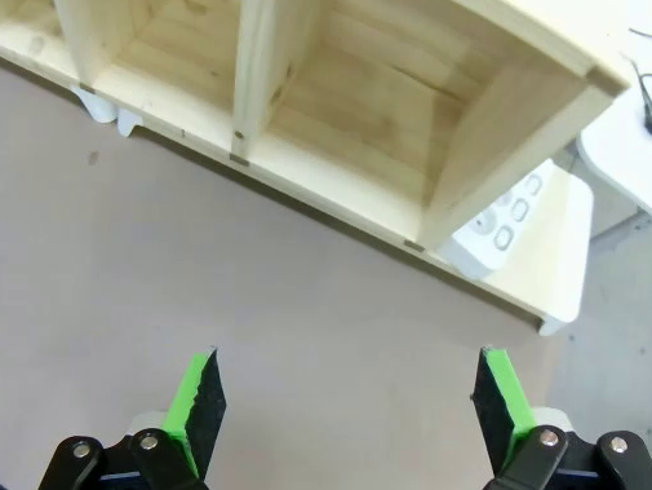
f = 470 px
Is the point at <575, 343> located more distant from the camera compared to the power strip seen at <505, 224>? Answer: yes
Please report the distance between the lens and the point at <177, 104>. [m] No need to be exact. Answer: 0.44 meters
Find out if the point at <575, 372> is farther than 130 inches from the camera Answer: no
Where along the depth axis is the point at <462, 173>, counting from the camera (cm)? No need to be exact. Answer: 39 centimeters
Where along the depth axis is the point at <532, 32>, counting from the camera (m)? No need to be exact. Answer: 0.20 meters
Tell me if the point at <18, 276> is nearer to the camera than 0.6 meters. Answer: yes
